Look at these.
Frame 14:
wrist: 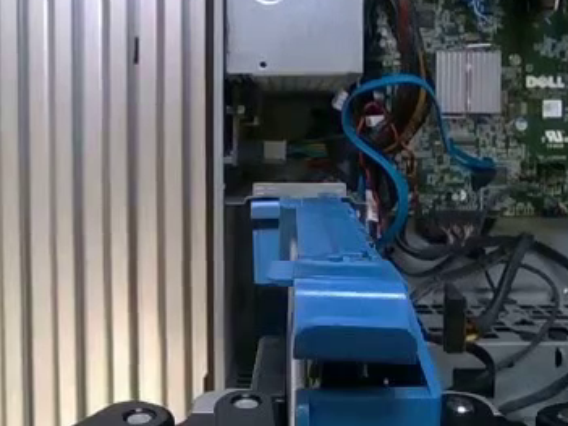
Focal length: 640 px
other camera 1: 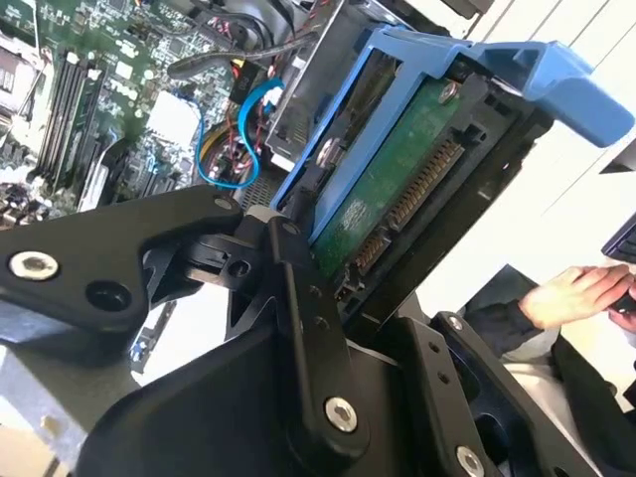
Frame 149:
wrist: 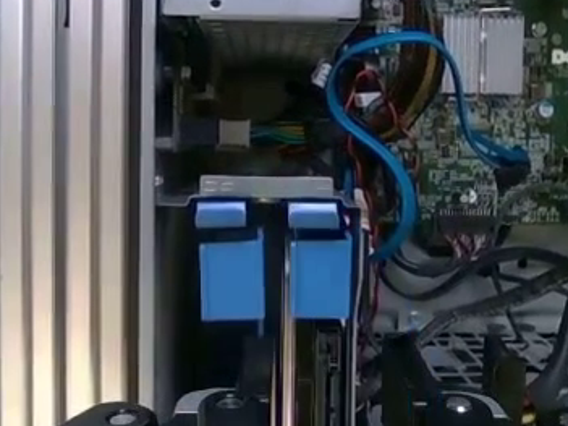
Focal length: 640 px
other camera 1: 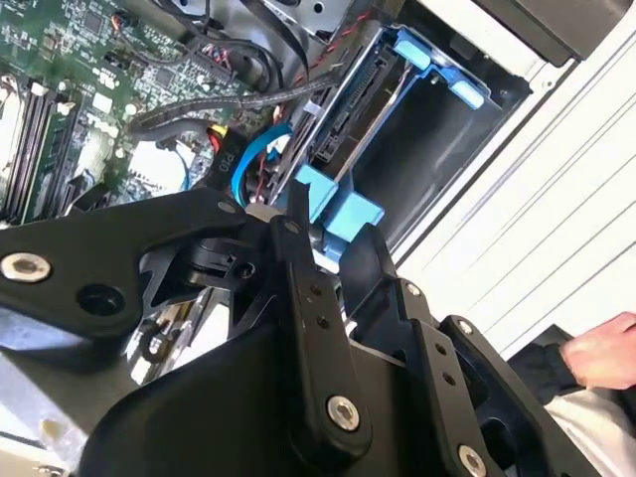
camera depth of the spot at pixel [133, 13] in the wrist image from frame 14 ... 44.8 cm
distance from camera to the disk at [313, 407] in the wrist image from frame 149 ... 22.6 cm
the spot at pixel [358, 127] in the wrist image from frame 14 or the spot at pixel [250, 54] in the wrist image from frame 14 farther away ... the spot at pixel [358, 127] in the wrist image from frame 14
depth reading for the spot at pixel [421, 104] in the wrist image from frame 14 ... 36.9 cm
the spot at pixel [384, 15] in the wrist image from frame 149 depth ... 33.0 cm
